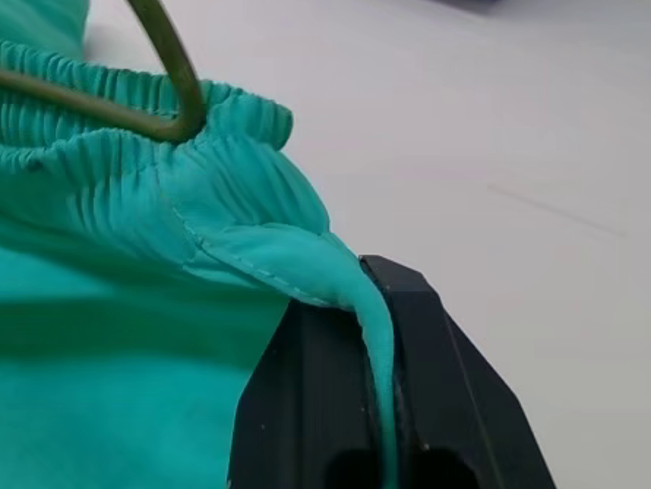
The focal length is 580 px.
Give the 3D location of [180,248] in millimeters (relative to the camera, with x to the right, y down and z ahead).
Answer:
(-21, 1, 83)

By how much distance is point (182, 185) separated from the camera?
0.268 feet

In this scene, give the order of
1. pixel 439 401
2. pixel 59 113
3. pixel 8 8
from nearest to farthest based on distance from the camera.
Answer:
pixel 439 401 → pixel 59 113 → pixel 8 8

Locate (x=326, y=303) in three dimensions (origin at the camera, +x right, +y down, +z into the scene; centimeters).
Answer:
(0.0, 0.7, 7.2)

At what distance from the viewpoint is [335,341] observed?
6.9cm

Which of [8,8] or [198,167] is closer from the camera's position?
[198,167]

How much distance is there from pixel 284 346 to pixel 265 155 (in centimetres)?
3.0

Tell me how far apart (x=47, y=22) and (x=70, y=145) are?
0.248 metres

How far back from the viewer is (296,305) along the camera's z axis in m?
0.072

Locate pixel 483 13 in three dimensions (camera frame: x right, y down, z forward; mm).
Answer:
(117, -171, 426)

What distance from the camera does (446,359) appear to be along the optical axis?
0.068m

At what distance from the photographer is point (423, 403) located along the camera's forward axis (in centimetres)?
6.3

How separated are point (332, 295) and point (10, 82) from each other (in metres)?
0.065

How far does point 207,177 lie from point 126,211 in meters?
0.014

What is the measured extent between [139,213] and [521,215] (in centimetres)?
22.4

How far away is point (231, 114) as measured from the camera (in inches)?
3.32

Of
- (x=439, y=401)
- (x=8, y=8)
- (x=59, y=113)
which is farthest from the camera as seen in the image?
(x=8, y=8)

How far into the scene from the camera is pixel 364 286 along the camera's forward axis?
0.072 metres

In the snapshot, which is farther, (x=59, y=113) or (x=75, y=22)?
(x=75, y=22)

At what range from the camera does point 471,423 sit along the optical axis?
0.205ft

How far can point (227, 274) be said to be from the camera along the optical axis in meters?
0.084

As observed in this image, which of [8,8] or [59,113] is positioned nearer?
[59,113]
